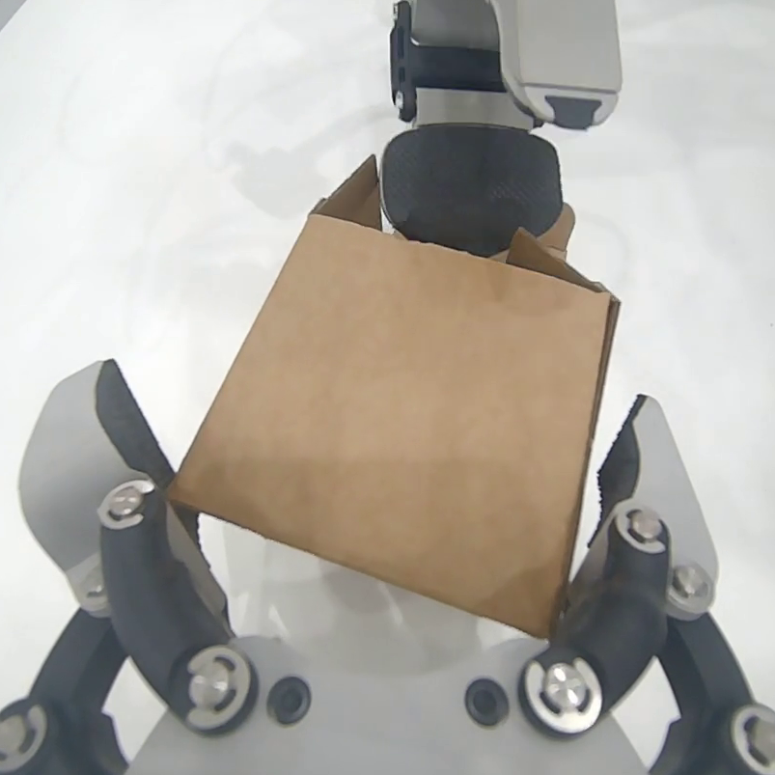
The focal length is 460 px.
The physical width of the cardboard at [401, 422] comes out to 8 centimetres.
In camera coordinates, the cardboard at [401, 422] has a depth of 10 centimetres.
